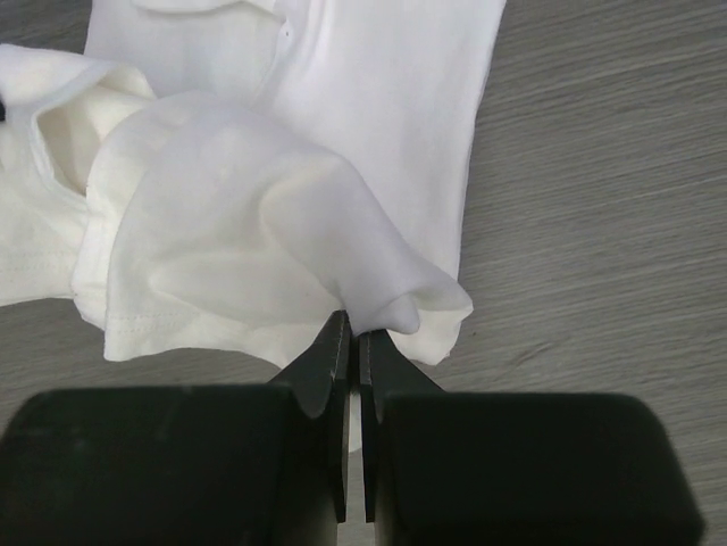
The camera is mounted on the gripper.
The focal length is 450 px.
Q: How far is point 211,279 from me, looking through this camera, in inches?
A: 6.2 in
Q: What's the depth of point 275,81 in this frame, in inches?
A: 8.9 in
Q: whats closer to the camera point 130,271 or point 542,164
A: point 130,271
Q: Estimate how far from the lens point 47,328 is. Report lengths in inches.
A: 10.3 in
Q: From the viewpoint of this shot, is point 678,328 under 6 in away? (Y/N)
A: N
